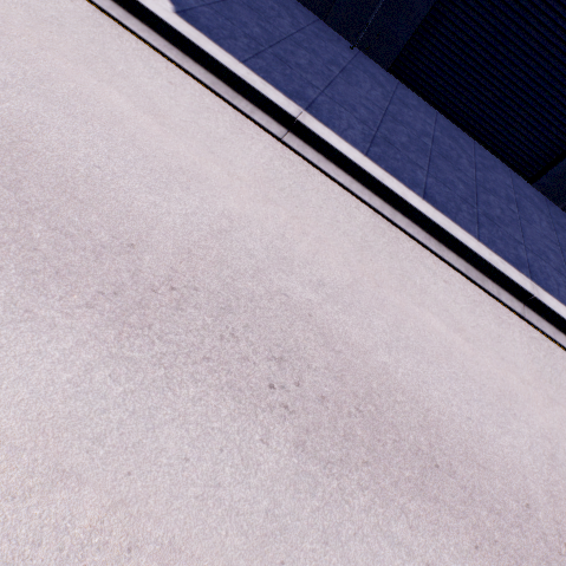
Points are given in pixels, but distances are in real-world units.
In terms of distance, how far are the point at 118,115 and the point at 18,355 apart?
10.4 ft

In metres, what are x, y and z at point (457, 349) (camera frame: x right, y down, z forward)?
(2.36, 0.91, 5.15)

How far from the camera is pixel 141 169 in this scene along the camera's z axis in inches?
165

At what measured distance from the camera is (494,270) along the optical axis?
6583mm

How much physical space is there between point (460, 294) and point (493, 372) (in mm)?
1303

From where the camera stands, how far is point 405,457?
145 inches

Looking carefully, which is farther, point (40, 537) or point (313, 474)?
point (313, 474)

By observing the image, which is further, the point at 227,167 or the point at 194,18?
the point at 194,18

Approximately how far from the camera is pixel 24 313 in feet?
9.00

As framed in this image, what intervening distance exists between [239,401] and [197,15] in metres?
6.44

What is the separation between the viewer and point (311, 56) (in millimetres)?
8017

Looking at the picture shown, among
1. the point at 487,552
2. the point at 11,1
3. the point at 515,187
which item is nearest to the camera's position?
the point at 487,552

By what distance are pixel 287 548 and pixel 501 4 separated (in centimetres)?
1141

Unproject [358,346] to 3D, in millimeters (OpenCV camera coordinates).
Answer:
(845, 728, 4259)

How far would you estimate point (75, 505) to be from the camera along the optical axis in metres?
2.24

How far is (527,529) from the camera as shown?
12.9 feet

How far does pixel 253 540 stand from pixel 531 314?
6159 mm

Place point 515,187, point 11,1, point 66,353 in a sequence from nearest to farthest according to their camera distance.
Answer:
point 66,353
point 11,1
point 515,187

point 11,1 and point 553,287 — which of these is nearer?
point 11,1

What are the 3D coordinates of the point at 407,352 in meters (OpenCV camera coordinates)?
(1.50, 0.86, 4.60)

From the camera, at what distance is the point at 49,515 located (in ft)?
7.06

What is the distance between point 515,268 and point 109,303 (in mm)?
6792

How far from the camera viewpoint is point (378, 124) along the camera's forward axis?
302 inches
